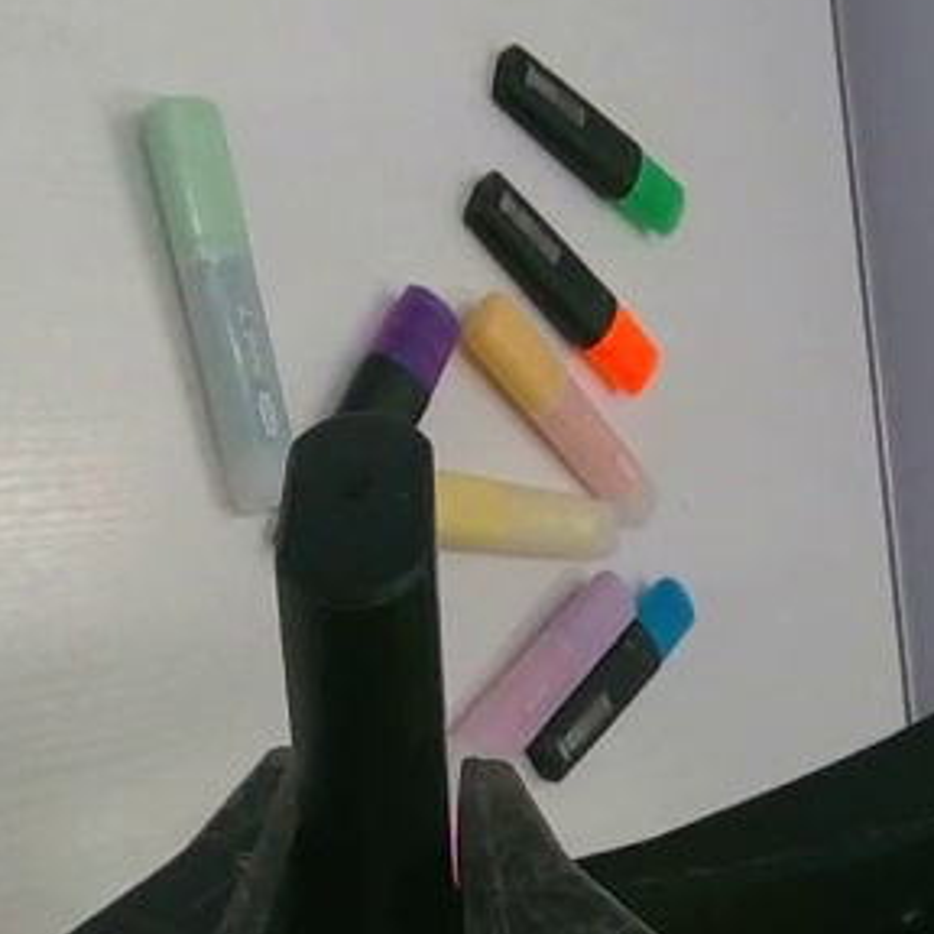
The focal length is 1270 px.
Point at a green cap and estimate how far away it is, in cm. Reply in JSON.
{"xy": [186, 128], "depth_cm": 35.3}
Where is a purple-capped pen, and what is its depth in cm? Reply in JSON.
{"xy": [403, 364], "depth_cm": 41.0}
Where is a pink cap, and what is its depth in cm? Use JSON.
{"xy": [539, 679], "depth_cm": 45.6}
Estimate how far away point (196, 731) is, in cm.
36.3
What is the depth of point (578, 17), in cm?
51.3
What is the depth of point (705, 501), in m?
0.563
